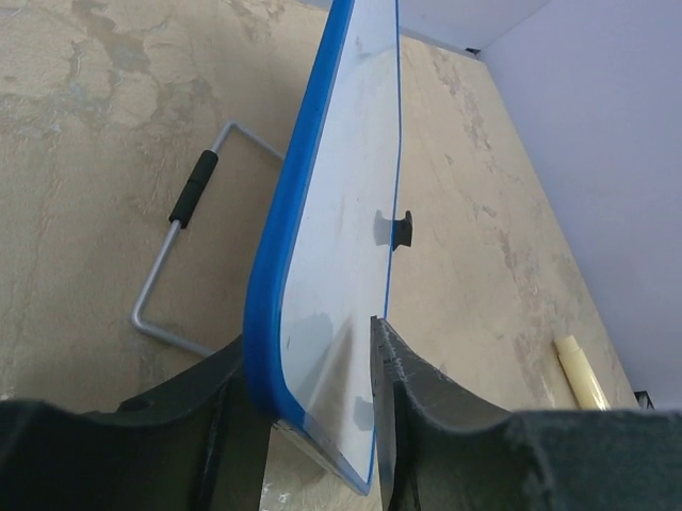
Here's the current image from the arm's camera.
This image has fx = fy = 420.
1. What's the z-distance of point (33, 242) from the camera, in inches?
I'd say 7.0 in.
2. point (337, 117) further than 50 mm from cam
yes
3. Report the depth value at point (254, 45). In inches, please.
Maybe 12.8 in.
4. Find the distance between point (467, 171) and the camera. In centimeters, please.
Roughly 54.3 cm from the viewpoint.
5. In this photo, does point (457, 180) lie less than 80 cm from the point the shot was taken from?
yes
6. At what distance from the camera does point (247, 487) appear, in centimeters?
I'd estimate 9.6 cm.
